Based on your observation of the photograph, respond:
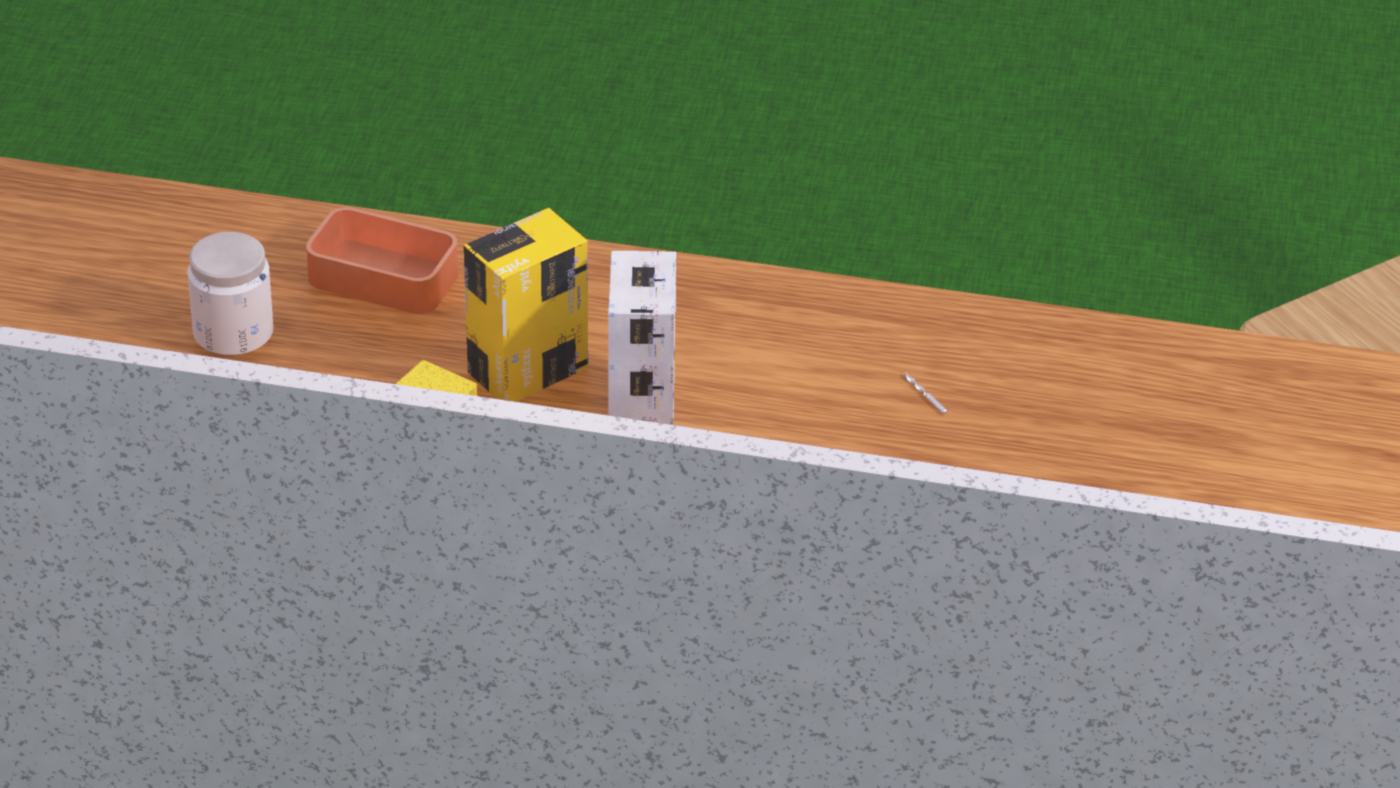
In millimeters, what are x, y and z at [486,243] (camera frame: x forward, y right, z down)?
(3569, -199, -141)

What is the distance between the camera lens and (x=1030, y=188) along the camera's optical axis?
5.405 m

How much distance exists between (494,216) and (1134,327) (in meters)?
1.762

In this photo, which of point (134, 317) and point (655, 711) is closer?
point (655, 711)

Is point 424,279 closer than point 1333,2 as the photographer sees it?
Yes

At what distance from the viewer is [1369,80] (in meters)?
5.618

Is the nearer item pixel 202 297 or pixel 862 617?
pixel 862 617

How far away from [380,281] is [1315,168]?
6.908 feet

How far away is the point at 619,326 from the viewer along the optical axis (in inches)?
138.05

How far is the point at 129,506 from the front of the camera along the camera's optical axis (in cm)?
294.9

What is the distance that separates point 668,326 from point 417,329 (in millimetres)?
325

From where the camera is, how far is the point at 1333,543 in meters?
2.721

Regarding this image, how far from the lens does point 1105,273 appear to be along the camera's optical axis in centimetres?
525.8

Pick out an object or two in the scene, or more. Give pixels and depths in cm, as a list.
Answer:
- jar (230, 293): 362.8 cm
- box (526, 306): 357.1 cm

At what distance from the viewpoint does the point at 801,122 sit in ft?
18.104

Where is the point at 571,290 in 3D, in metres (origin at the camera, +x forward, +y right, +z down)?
(3.599, -0.121, -0.097)

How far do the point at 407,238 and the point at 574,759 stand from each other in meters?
0.904

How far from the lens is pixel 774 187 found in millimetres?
5398
